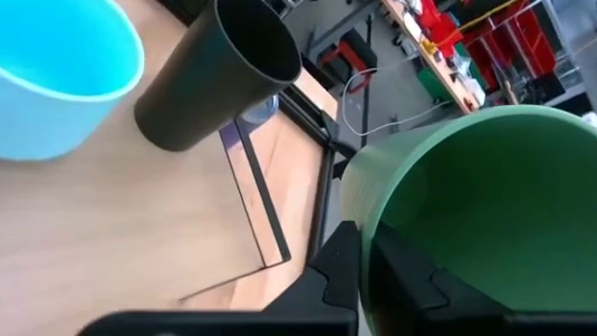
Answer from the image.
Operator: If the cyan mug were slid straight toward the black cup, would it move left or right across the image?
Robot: right
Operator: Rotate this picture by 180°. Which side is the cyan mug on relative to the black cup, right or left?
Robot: right
